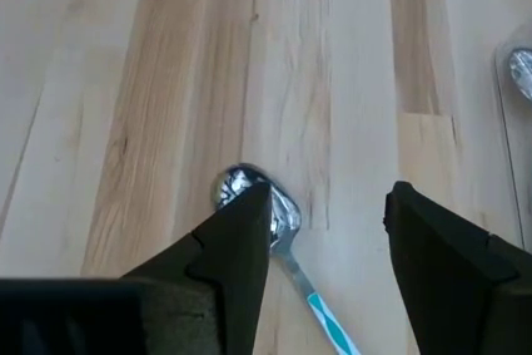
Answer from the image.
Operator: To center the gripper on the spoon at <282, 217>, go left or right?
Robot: Left, as far as I can tell.
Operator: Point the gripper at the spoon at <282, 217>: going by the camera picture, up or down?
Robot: That's a move down.
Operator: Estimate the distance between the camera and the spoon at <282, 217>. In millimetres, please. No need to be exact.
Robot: Close to 220 millimetres.
